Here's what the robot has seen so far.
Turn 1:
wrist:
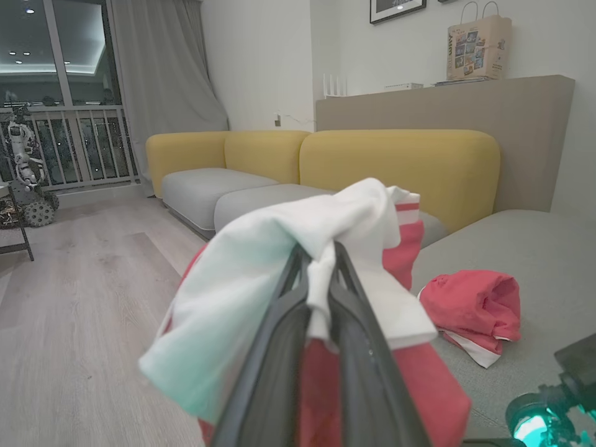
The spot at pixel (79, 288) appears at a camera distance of 1.51 metres.
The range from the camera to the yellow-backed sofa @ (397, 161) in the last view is 1.35 metres.
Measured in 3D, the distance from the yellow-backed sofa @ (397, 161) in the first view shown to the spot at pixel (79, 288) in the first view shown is 1.60 metres.
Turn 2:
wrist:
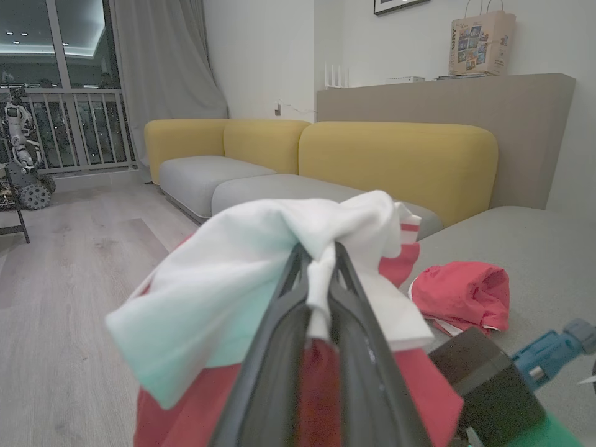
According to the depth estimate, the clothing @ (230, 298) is 0.10 metres from the camera.
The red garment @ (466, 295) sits 0.47 metres from the camera.
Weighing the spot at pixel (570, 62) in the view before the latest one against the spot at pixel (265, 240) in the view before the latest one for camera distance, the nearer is the spot at pixel (265, 240) in the view before the latest one.
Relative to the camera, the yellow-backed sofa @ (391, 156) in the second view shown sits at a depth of 1.38 metres.
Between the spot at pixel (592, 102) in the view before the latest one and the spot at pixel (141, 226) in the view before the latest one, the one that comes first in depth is the spot at pixel (592, 102) in the view before the latest one.
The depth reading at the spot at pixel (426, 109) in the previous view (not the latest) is 1.45 metres.
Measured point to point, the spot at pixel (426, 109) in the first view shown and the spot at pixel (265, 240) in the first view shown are 1.61 metres apart.
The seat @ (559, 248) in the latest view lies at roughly 0.77 metres from the camera.
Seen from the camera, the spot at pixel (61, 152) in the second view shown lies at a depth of 3.14 metres.
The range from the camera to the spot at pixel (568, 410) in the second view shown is 0.36 metres.
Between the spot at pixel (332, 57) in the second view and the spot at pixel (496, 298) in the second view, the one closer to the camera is the spot at pixel (496, 298) in the second view.
